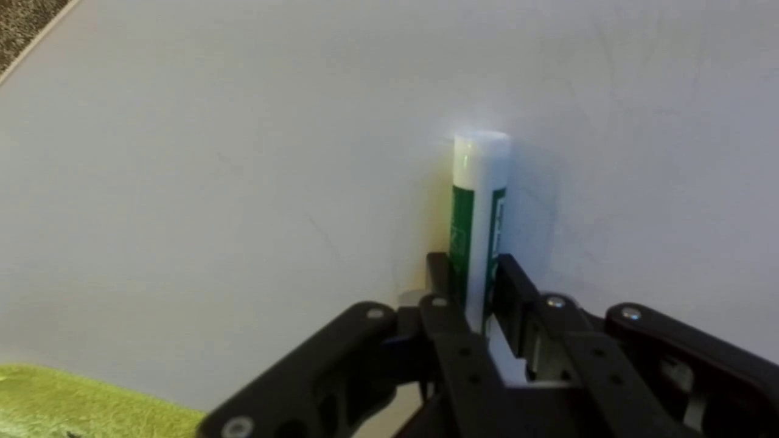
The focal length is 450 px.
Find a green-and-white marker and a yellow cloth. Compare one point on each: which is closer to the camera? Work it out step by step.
Green-and-white marker: at (482, 146), depth ≈ 14.5 cm
Yellow cloth: at (58, 405), depth ≈ 20.3 cm
Compare the depths: 14.5 < 20.3
Answer: green-and-white marker
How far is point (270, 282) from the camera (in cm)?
18.0
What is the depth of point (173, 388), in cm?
20.1
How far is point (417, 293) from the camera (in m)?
0.171
